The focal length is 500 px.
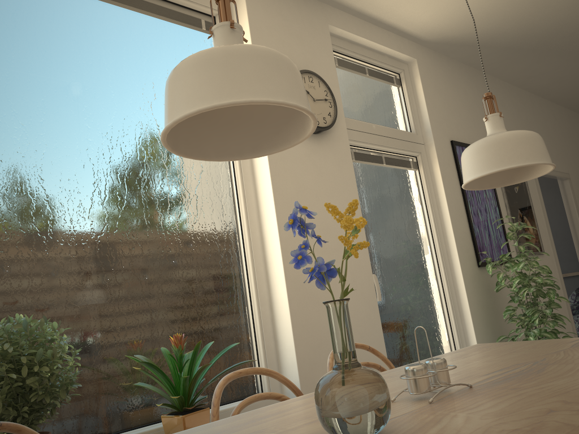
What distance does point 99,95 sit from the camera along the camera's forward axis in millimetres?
2252

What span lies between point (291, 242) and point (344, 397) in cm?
182

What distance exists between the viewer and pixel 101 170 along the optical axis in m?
2.17

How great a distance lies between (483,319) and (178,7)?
286cm

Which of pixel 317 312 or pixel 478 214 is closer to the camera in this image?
pixel 317 312

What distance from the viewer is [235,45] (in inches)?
26.2

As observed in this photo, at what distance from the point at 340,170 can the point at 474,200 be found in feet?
4.87

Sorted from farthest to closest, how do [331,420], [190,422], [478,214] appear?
[478,214]
[190,422]
[331,420]

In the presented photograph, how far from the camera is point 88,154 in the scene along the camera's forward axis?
2150 mm

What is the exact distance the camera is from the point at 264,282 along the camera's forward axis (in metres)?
2.56

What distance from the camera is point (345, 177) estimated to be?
2.97 m

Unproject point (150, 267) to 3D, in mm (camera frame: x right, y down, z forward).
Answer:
(-612, 239, 2209)

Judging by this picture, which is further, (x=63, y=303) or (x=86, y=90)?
(x=86, y=90)

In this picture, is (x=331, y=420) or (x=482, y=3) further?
(x=482, y=3)

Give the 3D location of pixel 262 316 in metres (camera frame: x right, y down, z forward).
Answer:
(-0.13, 0.51, 2.50)

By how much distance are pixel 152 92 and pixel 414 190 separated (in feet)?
6.62

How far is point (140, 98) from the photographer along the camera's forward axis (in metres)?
2.39

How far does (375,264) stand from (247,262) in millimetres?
960

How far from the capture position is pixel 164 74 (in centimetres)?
251

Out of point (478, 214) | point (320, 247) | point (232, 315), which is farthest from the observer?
point (478, 214)

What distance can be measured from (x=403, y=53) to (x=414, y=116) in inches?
18.8

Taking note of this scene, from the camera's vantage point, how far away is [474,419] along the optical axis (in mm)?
777

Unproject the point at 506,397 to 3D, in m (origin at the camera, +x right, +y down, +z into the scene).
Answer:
(0.39, 0.33, 0.90)
